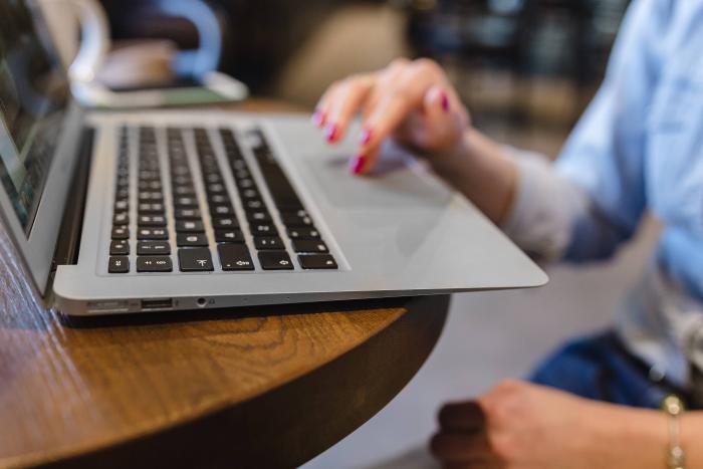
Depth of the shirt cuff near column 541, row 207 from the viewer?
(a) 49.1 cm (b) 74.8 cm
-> b
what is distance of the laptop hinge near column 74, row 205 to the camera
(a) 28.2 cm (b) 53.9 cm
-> b
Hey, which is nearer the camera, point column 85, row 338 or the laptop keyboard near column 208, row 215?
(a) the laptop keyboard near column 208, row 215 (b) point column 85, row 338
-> b
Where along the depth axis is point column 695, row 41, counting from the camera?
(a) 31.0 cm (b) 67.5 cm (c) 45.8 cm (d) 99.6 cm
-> b
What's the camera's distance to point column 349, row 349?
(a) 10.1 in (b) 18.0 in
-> b
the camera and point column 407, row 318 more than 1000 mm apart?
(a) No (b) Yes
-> a
